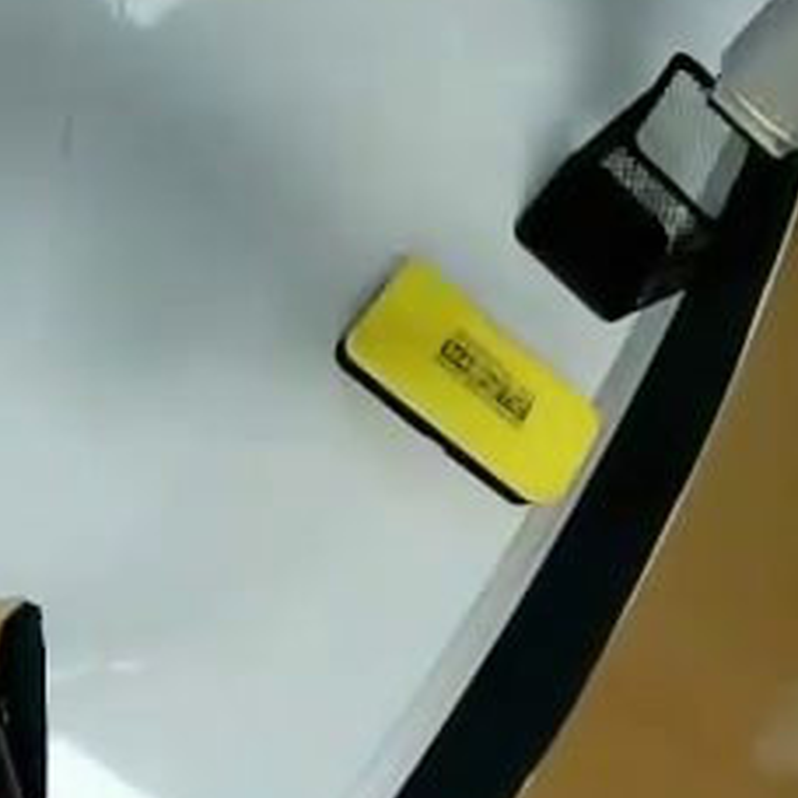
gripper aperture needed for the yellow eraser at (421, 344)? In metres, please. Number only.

0.053

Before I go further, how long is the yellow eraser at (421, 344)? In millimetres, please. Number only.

110

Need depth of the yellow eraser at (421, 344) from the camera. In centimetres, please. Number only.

29.1

